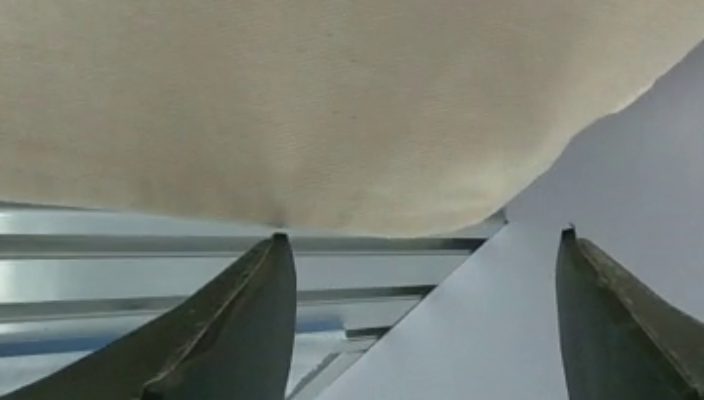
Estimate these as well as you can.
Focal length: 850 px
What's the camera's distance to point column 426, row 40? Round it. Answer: From the lens, point column 426, row 40 is about 16 cm away.
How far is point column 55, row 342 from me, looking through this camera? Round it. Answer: In this image, the depth of point column 55, row 342 is roughly 24 cm.
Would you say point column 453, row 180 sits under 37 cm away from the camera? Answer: yes
